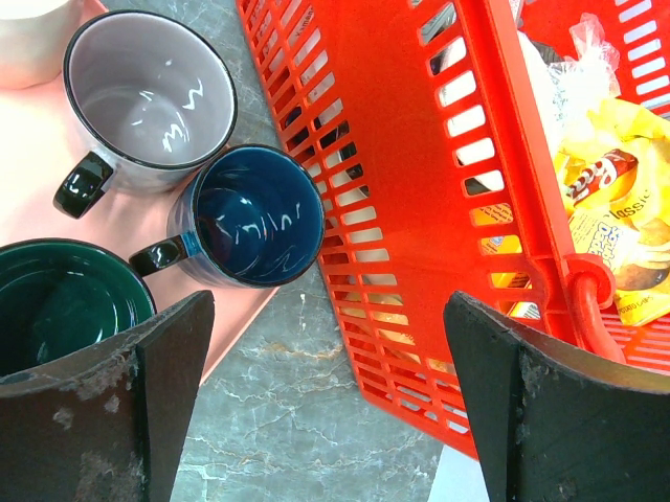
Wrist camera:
Where should a robot be, right or left of the green mug located at column 70, row 295, to push it away from the side edge of the picture it's nearest? -> Left
To increase the gap between the green mug located at column 70, row 295 and the navy mug located at column 247, row 222 by moving only the green mug located at column 70, row 295, do I sweep it right or left in the image? -> Left
If a vertical line through the gripper splits the frame and I delete the piece lacking the navy mug located at column 247, row 222, is it the left or right piece that gets deleted? -> Right
